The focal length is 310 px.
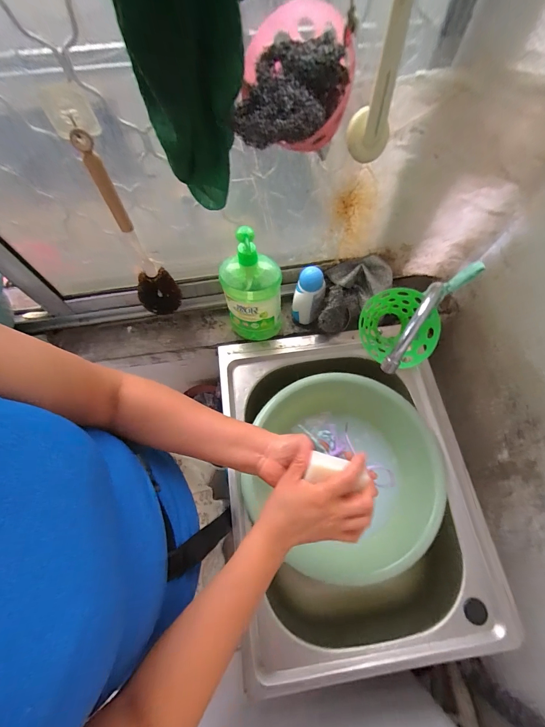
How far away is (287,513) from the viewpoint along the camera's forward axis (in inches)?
13.39

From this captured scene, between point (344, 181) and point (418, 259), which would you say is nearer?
point (344, 181)

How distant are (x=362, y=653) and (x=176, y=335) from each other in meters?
0.715

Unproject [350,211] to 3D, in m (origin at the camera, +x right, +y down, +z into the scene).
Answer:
(0.152, -0.286, 0.605)

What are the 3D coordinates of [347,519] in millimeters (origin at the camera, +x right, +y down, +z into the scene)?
(88, 183, 342)

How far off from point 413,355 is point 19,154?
0.790m

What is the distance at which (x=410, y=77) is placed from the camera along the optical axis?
0.421 metres

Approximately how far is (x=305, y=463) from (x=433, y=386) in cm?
43.3

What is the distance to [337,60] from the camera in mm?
330

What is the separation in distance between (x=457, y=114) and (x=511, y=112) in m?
0.068

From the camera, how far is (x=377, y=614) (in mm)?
552

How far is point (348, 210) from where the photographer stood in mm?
603

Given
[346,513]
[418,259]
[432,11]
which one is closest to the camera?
[346,513]

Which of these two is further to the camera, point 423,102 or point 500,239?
point 500,239

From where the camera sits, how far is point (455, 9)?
383mm

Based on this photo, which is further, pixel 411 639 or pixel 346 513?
pixel 411 639

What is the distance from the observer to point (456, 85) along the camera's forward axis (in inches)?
16.88

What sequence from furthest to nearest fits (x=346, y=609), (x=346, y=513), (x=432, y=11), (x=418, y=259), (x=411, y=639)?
1. (x=418, y=259)
2. (x=346, y=609)
3. (x=411, y=639)
4. (x=432, y=11)
5. (x=346, y=513)

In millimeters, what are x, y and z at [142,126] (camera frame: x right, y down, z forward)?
(-222, -402, 568)

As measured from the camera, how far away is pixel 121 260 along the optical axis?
81.8 centimetres

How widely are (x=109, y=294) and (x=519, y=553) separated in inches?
42.33

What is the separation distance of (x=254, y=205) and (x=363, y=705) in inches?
42.51

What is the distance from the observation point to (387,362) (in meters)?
0.449
